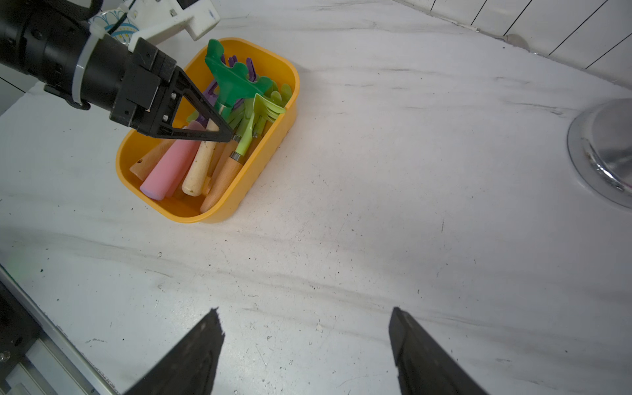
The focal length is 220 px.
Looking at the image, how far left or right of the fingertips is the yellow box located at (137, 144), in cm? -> 23 cm left or so.
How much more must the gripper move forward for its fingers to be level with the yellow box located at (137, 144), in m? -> 0.23 m.
